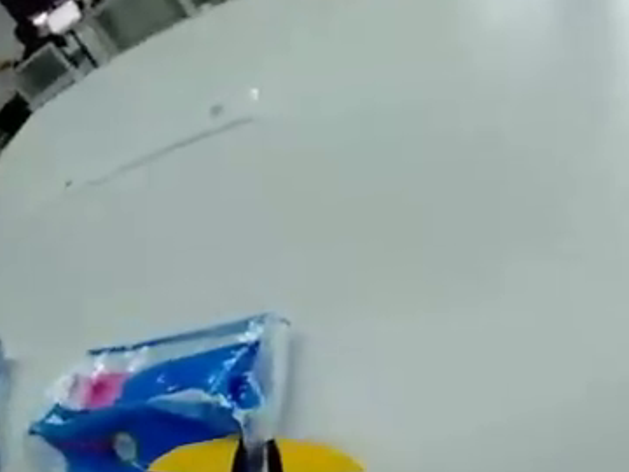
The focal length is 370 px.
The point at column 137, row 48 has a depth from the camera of 75.1 centimeters.
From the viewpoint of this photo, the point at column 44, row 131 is 60.1 centimeters away.
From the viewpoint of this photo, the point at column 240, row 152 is 27.6 centimeters away.
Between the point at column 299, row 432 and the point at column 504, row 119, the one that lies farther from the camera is the point at column 504, row 119.
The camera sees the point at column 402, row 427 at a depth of 12.7 centimeters.
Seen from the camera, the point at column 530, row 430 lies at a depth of 11.0 centimeters.
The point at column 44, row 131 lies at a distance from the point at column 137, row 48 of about 31.8 centimeters.
